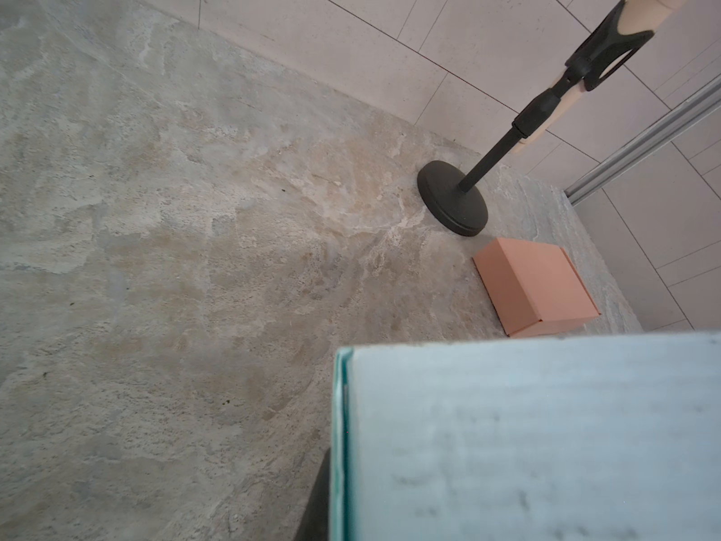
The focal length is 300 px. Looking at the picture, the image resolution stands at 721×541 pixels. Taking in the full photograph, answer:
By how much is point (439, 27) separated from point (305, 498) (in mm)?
523

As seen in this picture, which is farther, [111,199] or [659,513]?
[111,199]

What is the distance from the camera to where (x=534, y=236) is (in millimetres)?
521

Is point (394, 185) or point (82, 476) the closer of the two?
point (82, 476)

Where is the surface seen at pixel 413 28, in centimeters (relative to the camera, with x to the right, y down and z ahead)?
(7.0, -30.1, 42.5)

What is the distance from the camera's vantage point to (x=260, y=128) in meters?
0.319

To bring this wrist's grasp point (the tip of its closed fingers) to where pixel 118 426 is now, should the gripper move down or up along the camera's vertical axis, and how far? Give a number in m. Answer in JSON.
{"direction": "down", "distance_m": 0.022}

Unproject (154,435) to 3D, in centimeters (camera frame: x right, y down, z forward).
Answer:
(-11.3, 8.5, 15.7)

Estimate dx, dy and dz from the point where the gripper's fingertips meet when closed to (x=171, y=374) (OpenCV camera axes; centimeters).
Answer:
(-11.0, 0.3, 8.4)

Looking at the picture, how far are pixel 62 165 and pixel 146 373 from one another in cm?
15.1

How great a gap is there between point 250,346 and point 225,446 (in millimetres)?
59

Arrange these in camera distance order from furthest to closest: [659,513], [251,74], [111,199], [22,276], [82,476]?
[251,74] > [111,199] > [22,276] > [82,476] > [659,513]

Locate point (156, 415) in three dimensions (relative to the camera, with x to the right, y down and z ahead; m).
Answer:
(-0.115, 0.076, 0.162)

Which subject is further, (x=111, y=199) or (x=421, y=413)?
(x=111, y=199)

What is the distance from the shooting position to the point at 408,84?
1.581ft

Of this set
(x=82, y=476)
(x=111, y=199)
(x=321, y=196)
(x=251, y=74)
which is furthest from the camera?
(x=251, y=74)

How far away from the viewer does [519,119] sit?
1.140ft

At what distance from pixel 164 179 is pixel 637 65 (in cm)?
71.3

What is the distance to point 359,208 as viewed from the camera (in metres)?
0.334

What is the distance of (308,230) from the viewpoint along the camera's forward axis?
0.930 feet

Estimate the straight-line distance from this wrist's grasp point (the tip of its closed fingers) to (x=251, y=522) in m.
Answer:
0.117

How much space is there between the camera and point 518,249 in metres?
0.378

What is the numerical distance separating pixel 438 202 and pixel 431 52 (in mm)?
218

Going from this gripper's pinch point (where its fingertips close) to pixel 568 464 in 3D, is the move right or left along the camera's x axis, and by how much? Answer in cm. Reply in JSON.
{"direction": "right", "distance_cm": 4.0}

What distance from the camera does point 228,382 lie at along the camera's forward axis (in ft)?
0.617

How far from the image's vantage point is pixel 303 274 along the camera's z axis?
10.11 inches

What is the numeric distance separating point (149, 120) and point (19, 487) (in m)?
0.248
